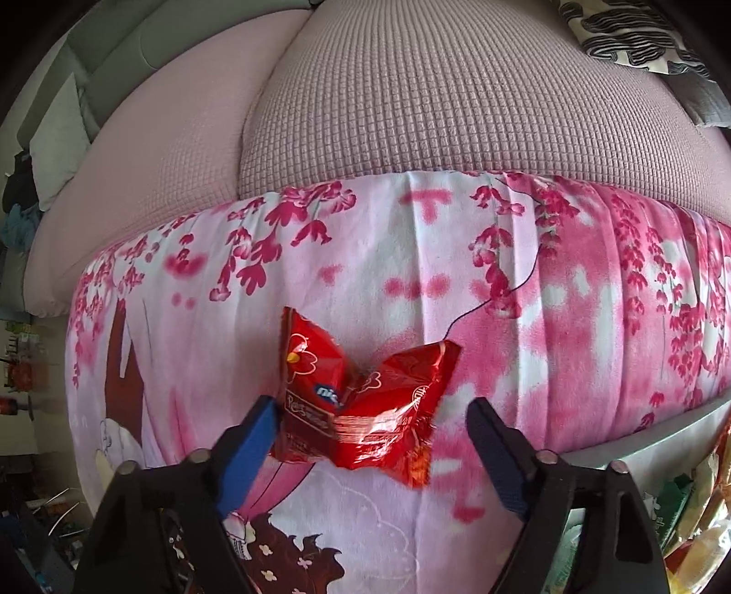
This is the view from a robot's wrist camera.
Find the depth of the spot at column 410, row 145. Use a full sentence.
The spot at column 410, row 145 is at a depth of 15.7 cm.
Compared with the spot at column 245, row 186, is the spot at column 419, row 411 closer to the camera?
Yes.
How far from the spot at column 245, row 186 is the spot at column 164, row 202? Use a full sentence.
Measured point to point, the spot at column 164, row 202 and the spot at column 245, row 186 are 10.6 cm apart.
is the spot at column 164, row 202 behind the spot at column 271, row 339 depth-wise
Yes.
